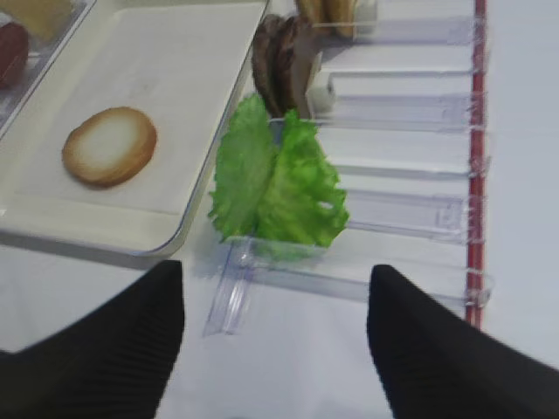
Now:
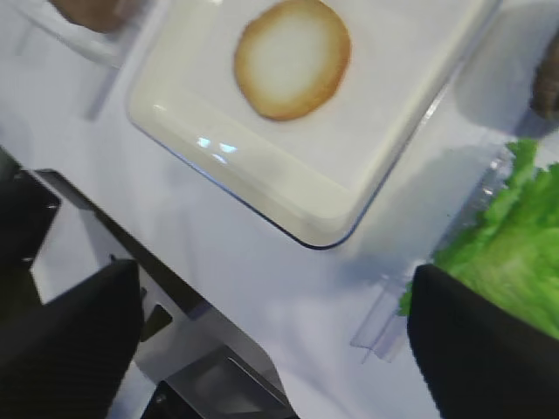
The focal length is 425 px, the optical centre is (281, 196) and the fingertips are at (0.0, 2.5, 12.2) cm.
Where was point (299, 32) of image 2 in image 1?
[115, 126]
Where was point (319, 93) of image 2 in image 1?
[136, 154]
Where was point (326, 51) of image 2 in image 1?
[136, 130]
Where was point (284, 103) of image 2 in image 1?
[109, 168]
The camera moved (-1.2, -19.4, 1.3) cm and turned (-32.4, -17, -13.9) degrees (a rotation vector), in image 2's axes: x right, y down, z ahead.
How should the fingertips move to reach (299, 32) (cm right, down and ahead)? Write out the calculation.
In image 1: (115, 126)
Lens distortion: small
With the camera's turn undone = (115, 126) rotated by (32.4, 17, 13.9) degrees = (281, -201)
Shift in y = -201 − 32 = -233 px
Pixels from centre = -201 − 196 = -397 px
Depth = (focal length × move down − pixels from centre × move ahead) / shift = (425 × (-19.4) − (-397) × 1.3) / (-233) = (-8245 − (-516.1)) / (-233) = -7728.9 / (-233) = 33.2 cm
Right of the camera = (x − centre x) × depth / focal length = (299 − 281) × 33.2 / 425 = 1.4 cm
Down from the camera = (y − centre y) × depth / focal length = (32 − 196) × 33.2 / 425 = -12.8 cm
From the fingertips = (right, down, depth) − fingertips = (1.4, -12.8, 33.2) − (0.0, 2.5, 12.2) = (1.4, -15.3, 21.0) cm
Is that point where the fingertips would close? no
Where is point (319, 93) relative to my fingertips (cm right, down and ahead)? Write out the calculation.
In image 1: (136, 154)
Lens distortion: small
With the camera's turn undone = (136, 154) rotated by (32.4, 17, 13.9) degrees = (300, -153)
Shift in y = -153 − 93 = -246 px
Pixels from centre = -153 − 196 = -349 px
Depth = (focal length × move down − pixels from centre × move ahead) / shift = (425 × (-19.4) − (-349) × 1.3) / (-246) = (-8245 − (-453.7)) / (-246) = -7791.3 / (-246) = 31.7 cm
Right of the camera = (x − centre x) × depth / focal length = (319 − 281) × 31.7 / 425 = 2.8 cm
Down from the camera = (y − centre y) × depth / focal length = (93 − 196) × 31.7 / 425 = -7.7 cm
From the fingertips = (right, down, depth) − fingertips = (2.8, -7.7, 31.7) − (0.0, 2.5, 12.2) = (2.8, -10.2, 19.5) cm
Is that point where the fingertips would close? no
